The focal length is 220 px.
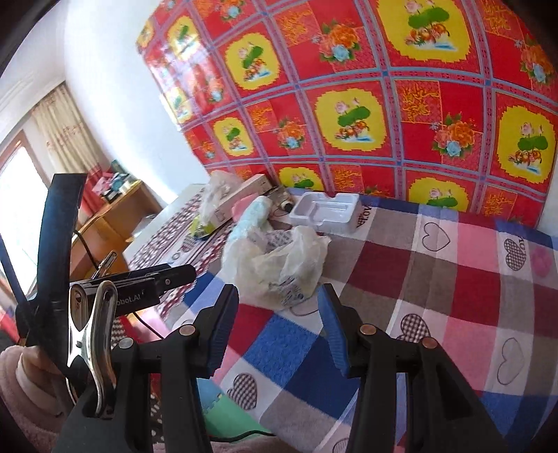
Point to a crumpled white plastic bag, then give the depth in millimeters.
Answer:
(279, 265), 301 millimeters

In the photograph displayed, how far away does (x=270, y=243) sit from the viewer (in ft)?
1.155

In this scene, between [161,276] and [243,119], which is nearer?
[161,276]

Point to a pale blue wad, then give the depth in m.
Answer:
[253,218], 0.395 m

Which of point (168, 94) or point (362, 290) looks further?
point (168, 94)

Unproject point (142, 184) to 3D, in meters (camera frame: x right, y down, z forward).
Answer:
(-1.011, -0.367, 1.326)

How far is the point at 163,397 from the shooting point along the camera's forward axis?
0.137 ft

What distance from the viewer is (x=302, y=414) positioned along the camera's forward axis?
169 mm

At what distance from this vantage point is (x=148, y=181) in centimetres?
123.7

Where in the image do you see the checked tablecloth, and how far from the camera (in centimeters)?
[436,279], 21.7 centimeters

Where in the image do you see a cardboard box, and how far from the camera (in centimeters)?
(241,197), 48.7 centimeters

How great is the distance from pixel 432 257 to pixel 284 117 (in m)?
0.342

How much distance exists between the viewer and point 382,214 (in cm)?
32.9

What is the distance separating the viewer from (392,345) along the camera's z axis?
66 millimetres

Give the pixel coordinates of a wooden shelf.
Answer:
(115, 213)

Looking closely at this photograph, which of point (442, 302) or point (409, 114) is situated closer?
point (442, 302)

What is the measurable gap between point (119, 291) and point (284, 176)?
16.95 inches

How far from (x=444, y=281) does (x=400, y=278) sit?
6.3 centimetres

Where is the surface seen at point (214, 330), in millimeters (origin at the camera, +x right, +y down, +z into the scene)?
(-26, 39, 77)

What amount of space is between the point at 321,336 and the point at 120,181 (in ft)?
6.058

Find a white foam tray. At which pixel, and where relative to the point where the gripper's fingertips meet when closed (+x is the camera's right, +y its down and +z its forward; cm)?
[324,209], offset (8.3, -8.2, 26.4)

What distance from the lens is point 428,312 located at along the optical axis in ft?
0.640

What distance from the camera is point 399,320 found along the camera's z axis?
206mm
